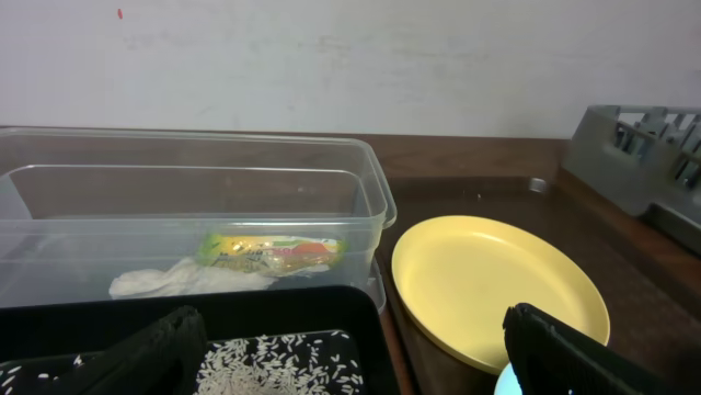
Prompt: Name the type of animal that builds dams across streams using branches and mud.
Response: The beaver

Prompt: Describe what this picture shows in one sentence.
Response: A clear plastic bin holding a colorful wrapper and a white crumpled item sits near a black tray with white bits on a dark patterned surface, a round yellow dish and a grey rack, all in front of a pale wall.

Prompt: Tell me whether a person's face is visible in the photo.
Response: No, there is no person's face in view.

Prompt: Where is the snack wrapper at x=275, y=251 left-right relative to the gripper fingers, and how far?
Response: It's 6.4 centimetres to the left.

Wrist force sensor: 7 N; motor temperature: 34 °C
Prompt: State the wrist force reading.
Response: 7 N

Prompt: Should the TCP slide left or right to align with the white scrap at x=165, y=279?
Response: Left.

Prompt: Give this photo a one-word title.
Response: Tabletop

